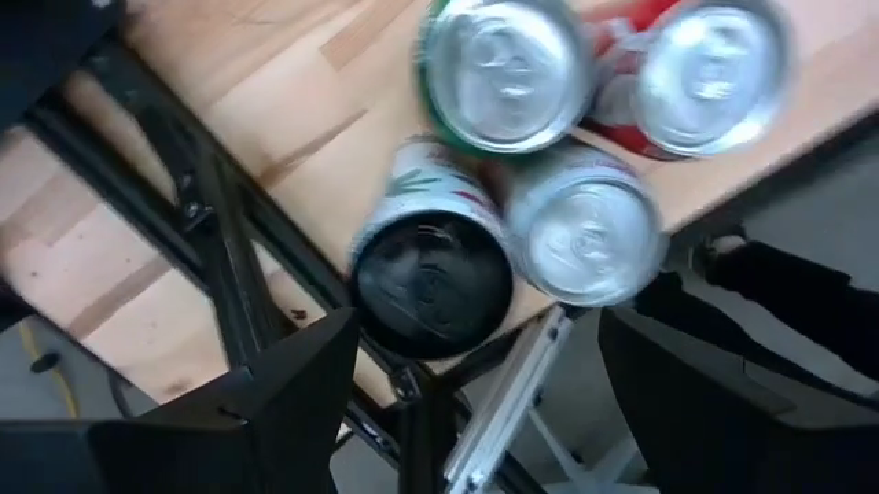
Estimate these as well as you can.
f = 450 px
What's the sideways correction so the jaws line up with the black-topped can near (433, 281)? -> Left: 1.3cm
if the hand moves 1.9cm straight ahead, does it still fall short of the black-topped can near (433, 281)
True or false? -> True
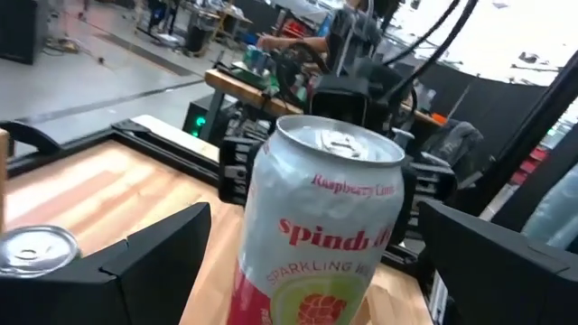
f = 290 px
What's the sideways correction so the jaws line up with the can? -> Right: 0.2cm
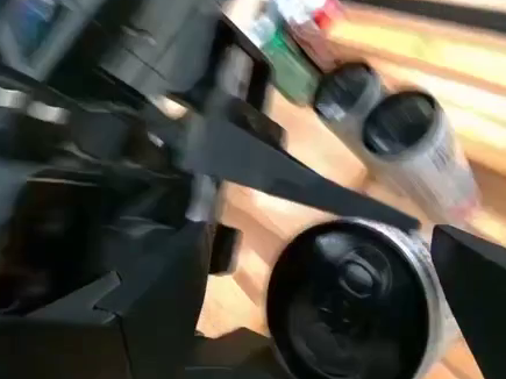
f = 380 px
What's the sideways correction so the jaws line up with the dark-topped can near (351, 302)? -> Right: 0.8cm
